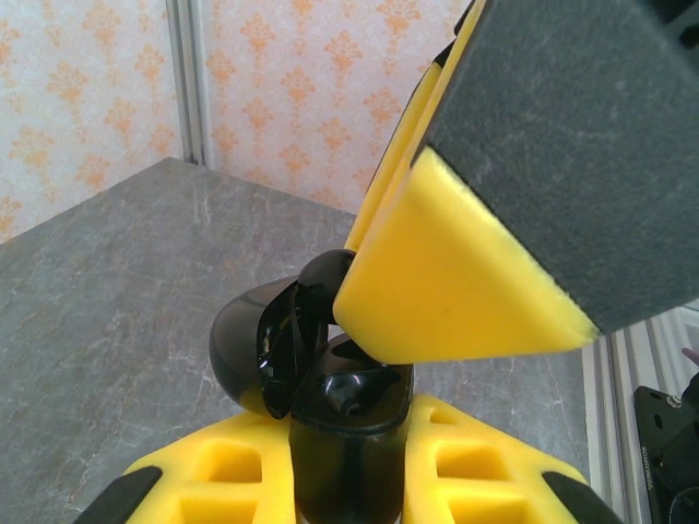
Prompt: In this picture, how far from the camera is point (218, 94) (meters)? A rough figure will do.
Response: 0.73 m from the camera.

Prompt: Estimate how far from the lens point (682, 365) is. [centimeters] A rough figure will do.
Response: 50 cm or so.

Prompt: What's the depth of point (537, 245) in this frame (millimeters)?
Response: 55 mm from the camera.

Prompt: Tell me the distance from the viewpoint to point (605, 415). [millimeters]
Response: It's about 442 mm away.

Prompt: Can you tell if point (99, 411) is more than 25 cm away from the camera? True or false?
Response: true

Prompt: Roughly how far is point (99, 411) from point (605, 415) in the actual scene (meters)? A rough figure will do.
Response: They're about 0.49 m apart.

